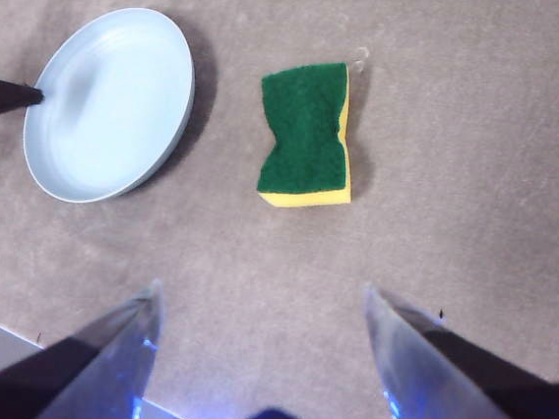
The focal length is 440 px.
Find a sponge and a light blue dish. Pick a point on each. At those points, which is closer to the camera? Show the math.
Sponge: pixel (304, 172), depth ≈ 31.3 cm
Light blue dish: pixel (116, 86), depth ≈ 44.6 cm
Depths: 31.3 < 44.6
Closer: sponge
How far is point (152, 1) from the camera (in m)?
0.47
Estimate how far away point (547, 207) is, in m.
0.28
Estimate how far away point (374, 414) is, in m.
0.29
